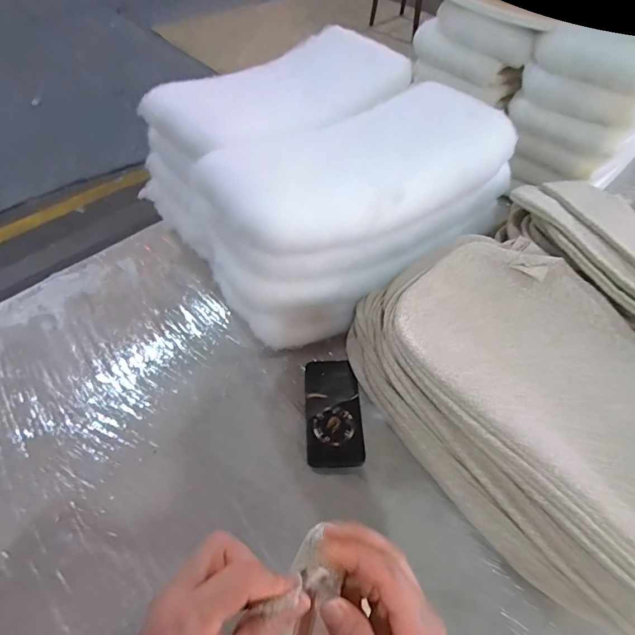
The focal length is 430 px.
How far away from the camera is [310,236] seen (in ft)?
1.692

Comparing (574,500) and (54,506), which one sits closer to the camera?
(574,500)

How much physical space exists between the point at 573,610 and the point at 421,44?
0.966m

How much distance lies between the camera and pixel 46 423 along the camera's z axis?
631 mm

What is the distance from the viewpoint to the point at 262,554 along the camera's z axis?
0.511 meters

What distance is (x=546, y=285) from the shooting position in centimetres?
55.5

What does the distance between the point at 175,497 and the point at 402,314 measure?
37.8 cm

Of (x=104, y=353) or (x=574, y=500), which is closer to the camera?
(x=574, y=500)

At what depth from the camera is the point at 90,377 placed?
678mm

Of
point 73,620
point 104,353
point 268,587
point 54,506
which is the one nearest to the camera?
point 268,587

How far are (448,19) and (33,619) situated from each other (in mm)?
1120

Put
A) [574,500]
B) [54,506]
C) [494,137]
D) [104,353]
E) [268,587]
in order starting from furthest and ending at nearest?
[104,353] > [494,137] > [54,506] > [574,500] > [268,587]

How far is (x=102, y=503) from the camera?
56.3 cm

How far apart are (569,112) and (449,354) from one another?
1.831ft

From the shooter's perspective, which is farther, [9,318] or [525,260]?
[9,318]

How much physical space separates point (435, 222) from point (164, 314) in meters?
0.482

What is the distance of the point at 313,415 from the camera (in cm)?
62.9

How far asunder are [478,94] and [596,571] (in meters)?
0.827

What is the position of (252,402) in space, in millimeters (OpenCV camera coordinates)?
(-98, 127, 646)

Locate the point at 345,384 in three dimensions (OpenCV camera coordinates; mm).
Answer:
(42, 103, 660)

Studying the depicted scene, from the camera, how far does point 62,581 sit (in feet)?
1.639

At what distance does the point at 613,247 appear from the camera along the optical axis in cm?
57.8

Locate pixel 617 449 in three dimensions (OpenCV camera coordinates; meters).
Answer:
(0.313, 0.138, 0.450)
